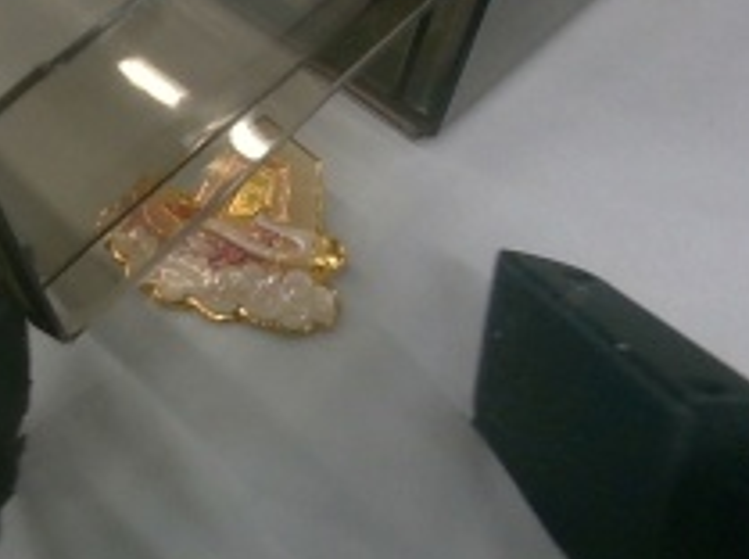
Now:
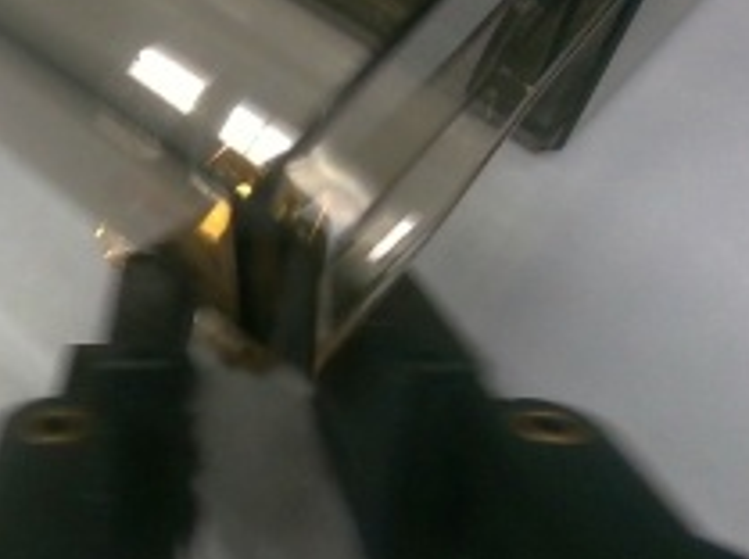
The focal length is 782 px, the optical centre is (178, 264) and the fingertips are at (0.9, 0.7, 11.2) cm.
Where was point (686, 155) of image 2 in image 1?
[550, 151]
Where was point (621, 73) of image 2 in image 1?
[489, 76]
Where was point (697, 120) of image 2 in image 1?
[562, 121]
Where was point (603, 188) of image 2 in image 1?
[472, 175]
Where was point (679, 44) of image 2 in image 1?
[550, 56]
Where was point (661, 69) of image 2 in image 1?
[531, 77]
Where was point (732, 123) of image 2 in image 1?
[594, 126]
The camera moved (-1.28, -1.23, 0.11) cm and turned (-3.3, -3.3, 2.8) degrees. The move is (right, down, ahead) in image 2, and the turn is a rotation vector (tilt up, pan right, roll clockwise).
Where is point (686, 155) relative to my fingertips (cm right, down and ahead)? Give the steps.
Same point in image 1: (550, 151)
Lens distortion: small
Without the rotation = (550, 151) rotated by (3.3, 3.3, -2.8) degrees = (604, 80)
Parallax in x = 604 - 686 = -82 px
Pixels from centre = 604 - 178 = 426 px
Depth = (focal length * move right - pixels from centre * move ahead) / parallax = (782 * (-1.28) - 426 * 0.11) / (-82) = (-1000.96 - 46.86) / (-82) = -1047.82 / (-82) = 12.8 cm
Right of the camera = (x - centre x) * depth / focal length = (686 - 178) * 12.8 / 782 = 8.3 cm
Down from the camera = (y - centre y) * depth / focal length = (155 - 264) * 12.8 / 782 = -1.8 cm
Offset = (right, down, depth) - fingertips = (8.3, -1.8, 12.8) - (0.9, 0.7, 11.2) = (7.4, -2.5, 1.6) cm
If I closed now, would that point be between the fingertips? no
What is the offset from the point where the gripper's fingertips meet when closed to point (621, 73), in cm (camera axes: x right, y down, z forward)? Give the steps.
Same point in image 1: (489, 76)
Lens distortion: small
Without the rotation = (489, 76) rotated by (3.3, 3.3, -2.8) degrees = (537, 5)
Parallax in x = 537 - 621 = -84 px
Pixels from centre = 537 - 178 = 359 px
Depth = (focal length * move right - pixels from centre * move ahead) / parallax = (782 * (-1.28) - 359 * 0.11) / (-84) = (-1000.96 - 39.49) / (-84) = -1040.45 / (-84) = 12.4 cm
Right of the camera = (x - centre x) * depth / focal length = (621 - 178) * 12.4 / 782 = 7.0 cm
Down from the camera = (y - centre y) * depth / focal length = (73 - 264) * 12.4 / 782 = -3.0 cm
Offset = (right, down, depth) - fingertips = (7.0, -3.0, 12.4) - (0.9, 0.7, 11.2) = (6.1, -3.7, 1.2) cm
If I closed now, would that point be between the fingertips? no
